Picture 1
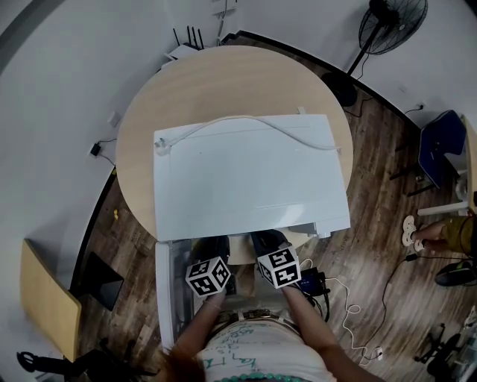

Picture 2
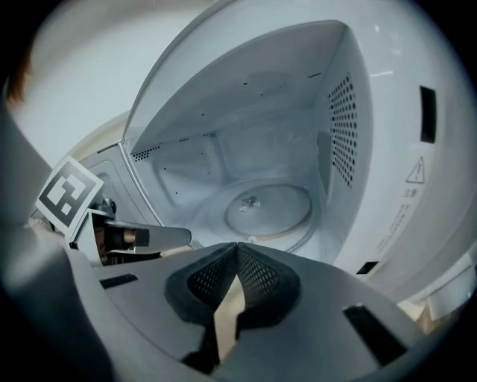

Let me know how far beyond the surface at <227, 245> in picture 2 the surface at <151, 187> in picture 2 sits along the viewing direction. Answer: about 0.105 meters
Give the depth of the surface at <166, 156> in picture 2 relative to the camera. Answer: about 0.225 meters
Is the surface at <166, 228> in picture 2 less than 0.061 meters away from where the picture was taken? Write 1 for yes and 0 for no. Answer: 0
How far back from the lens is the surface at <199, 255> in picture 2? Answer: about 0.073 meters
